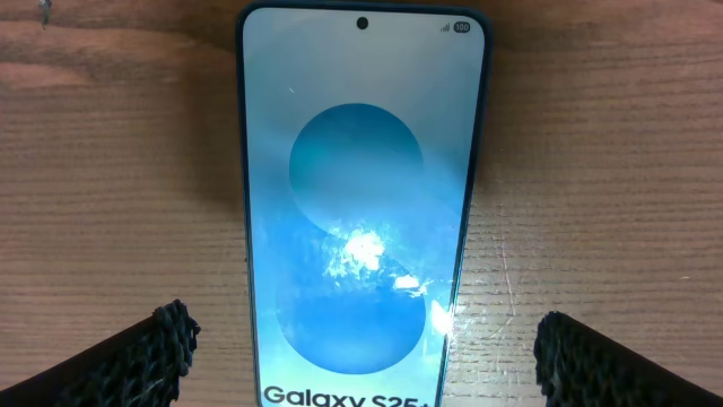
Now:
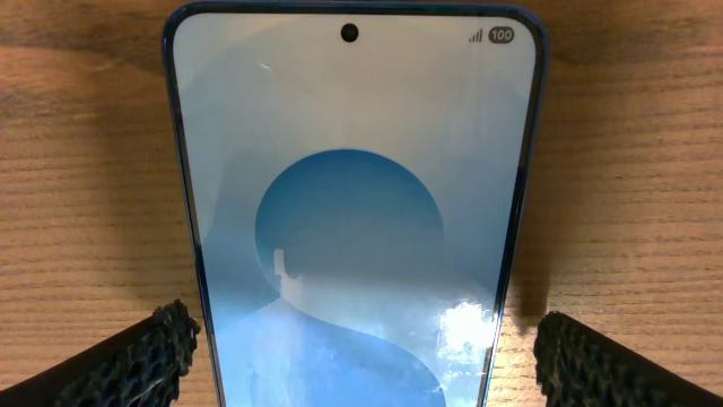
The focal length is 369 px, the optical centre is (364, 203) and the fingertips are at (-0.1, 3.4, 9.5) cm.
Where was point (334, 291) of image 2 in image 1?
[343, 211]
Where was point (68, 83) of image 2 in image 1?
[161, 55]
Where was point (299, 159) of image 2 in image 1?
[325, 110]
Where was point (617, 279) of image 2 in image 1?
[552, 213]
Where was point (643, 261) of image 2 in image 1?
[570, 199]
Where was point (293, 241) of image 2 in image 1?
[316, 172]
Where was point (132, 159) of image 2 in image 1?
[200, 112]
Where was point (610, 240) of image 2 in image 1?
[545, 181]
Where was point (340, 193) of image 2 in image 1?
[351, 137]
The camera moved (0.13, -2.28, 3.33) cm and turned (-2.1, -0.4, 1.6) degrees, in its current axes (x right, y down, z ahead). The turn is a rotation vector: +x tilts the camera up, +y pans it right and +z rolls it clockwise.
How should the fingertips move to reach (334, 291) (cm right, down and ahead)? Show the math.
Match in image 1: (343, 211)
Lens distortion: small
With the camera's turn undone = (343, 211) rotated by (2.1, 0.4, -1.6) degrees = (346, 198)
Parallax in y = 198 - 291 = -93 px
Pixels from centre = 198 - 203 = -5 px
Depth = (focal length * move down - pixels from centre * move ahead) / parallax = (369 * (-2.28) - (-5) * 3.33) / (-93) = (-841.32 - (-16.65)) / (-93) = -824.67 / (-93) = 8.9 cm
Right of the camera = (x - centre x) * depth / focal length = (334 - 364) * 8.9 / 369 = -0.7 cm
Down from the camera = (y - centre y) * depth / focal length = (291 - 203) * 8.9 / 369 = 2.1 cm
Offset = (right, down, depth) - fingertips = (-0.7, 2.1, 8.9) - (-0.1, 3.4, 9.5) = (-0.6, -1.3, -0.6) cm
If I closed now, would that point be between the fingertips? maybe
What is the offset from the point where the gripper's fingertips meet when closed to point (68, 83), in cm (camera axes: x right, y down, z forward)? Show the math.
Match in image 1: (161, 55)
Lens distortion: small
With the camera's turn undone = (161, 55) rotated by (2.1, 0.4, -1.6) degrees = (157, 45)
Parallax in x = 157 - 68 = 89 px
Pixels from centre = 157 - 364 = -207 px
Depth = (focal length * move right - pixels from centre * move ahead) / parallax = (369 * 0.13 - (-207) * 3.33) / 89 = (47.97 - (-689.31)) / 89 = 737.28 / 89 = 8.3 cm
Right of the camera: about -6.8 cm
Down from the camera: about -2.8 cm
Offset = (right, down, depth) - fingertips = (-6.8, -2.8, 8.3) - (-0.1, 3.4, 9.5) = (-6.7, -6.2, -1.2) cm
If I closed now, would that point be between the fingertips? no
